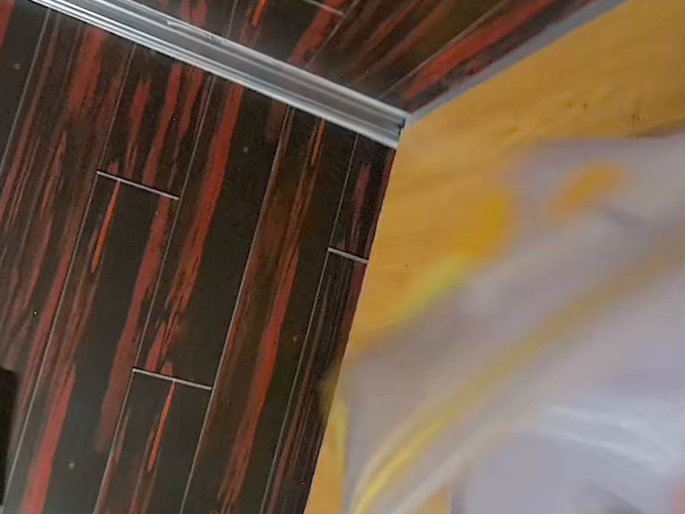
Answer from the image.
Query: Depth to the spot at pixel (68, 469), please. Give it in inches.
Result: about 30.7 in
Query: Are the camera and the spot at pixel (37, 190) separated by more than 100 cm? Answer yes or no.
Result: no
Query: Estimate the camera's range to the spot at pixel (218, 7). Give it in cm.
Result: about 70.7 cm
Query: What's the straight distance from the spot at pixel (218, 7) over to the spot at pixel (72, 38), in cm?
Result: about 23.5 cm
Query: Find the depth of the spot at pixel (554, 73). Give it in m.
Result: about 0.502 m
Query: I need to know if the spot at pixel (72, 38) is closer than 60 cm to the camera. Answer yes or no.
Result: no
